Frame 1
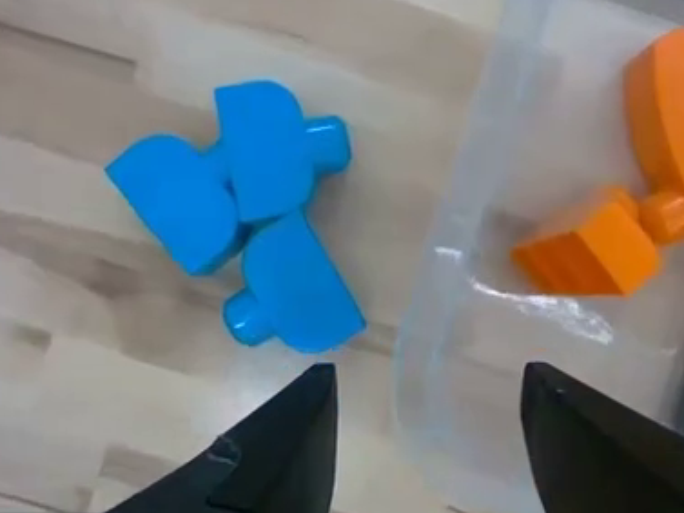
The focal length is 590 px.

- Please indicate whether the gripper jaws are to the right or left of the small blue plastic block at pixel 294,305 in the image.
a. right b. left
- a. right
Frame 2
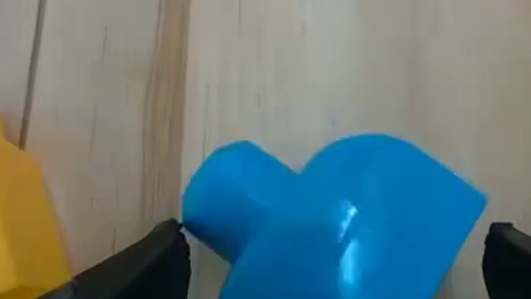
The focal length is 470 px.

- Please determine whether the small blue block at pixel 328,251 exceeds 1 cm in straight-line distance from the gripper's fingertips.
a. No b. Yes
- b. Yes
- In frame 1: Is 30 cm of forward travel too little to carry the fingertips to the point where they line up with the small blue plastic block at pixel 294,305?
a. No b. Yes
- a. No
